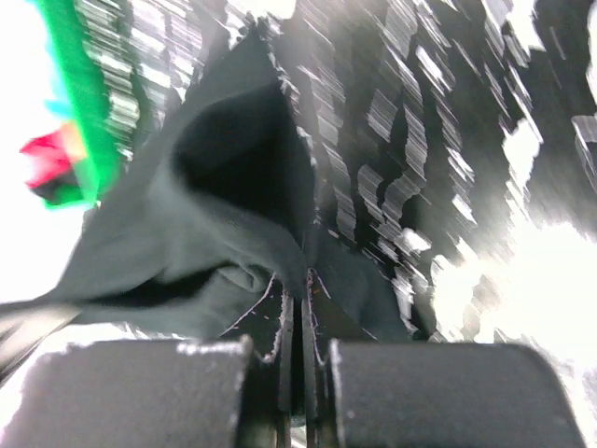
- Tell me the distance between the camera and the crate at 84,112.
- 19.2 inches
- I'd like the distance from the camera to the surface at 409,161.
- 11.4 inches
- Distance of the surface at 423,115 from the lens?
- 10.7 inches
